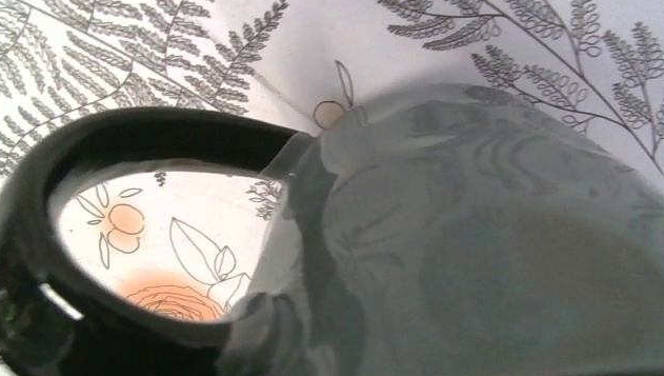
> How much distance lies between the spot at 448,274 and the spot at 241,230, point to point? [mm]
76
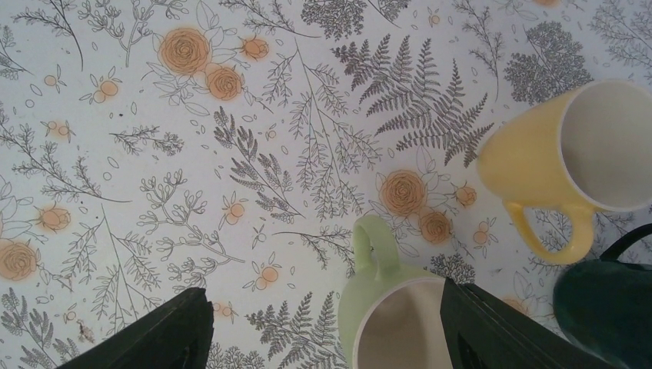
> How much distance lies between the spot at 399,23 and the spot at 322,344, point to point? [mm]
282
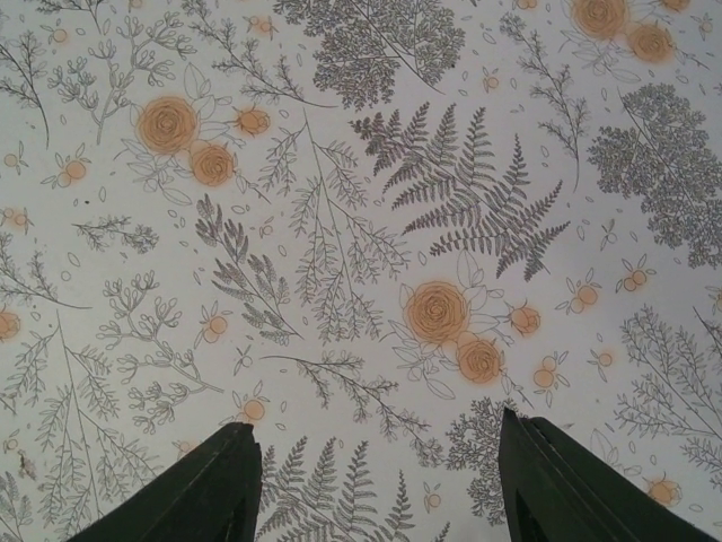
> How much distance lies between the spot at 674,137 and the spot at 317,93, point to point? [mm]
244
